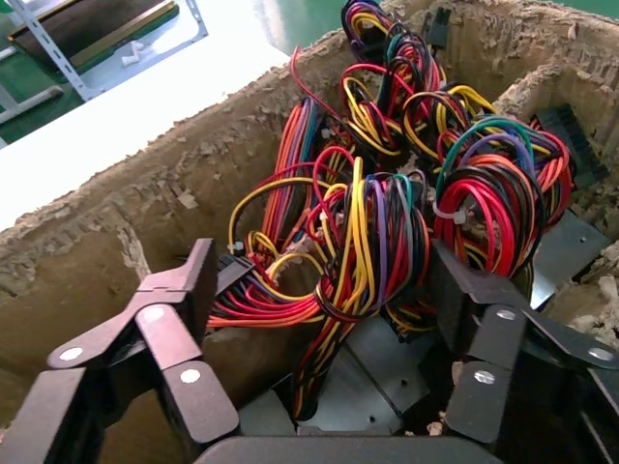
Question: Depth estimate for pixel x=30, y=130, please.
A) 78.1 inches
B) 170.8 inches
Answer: A

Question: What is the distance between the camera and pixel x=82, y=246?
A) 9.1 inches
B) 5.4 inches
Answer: A

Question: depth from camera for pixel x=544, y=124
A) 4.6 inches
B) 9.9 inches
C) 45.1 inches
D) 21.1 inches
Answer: B

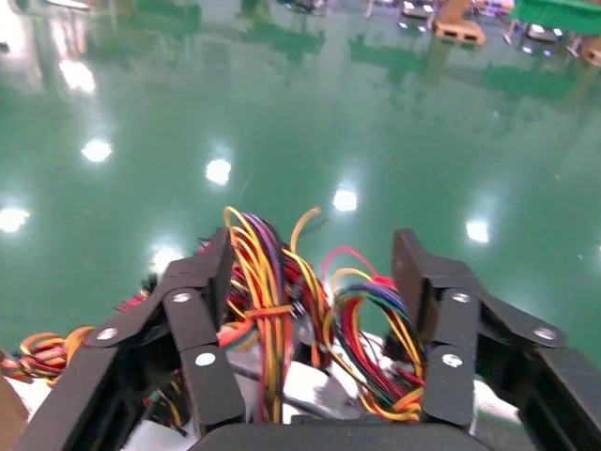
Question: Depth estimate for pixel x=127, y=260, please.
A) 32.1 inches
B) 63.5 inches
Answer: B

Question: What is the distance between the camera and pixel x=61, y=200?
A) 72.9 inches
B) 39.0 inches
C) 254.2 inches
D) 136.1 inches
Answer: A

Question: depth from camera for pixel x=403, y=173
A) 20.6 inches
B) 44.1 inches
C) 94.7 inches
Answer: C

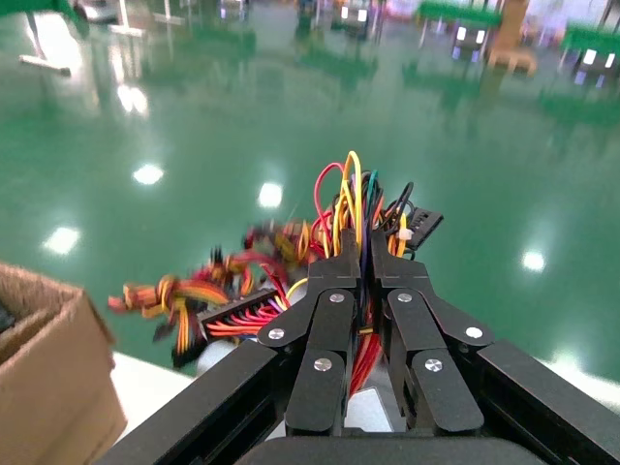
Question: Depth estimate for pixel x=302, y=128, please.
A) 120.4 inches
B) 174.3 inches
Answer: A

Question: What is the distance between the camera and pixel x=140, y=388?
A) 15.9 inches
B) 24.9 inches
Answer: B

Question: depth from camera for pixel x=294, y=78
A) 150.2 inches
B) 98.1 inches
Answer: A

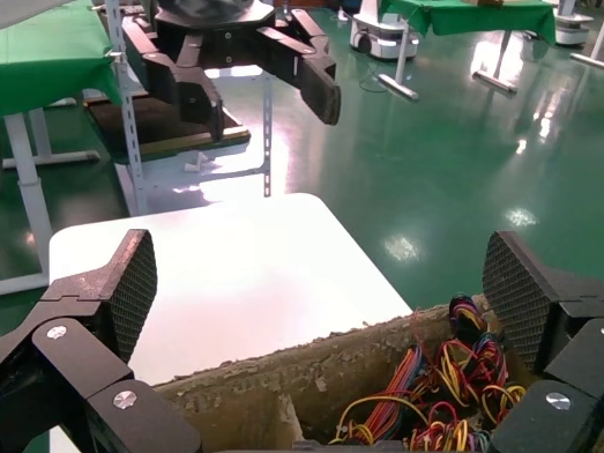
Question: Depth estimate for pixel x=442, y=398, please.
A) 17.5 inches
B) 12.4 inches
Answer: A

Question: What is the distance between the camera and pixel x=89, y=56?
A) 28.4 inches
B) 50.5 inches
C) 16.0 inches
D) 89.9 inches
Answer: B

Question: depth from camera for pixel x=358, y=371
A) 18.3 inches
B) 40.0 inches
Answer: A

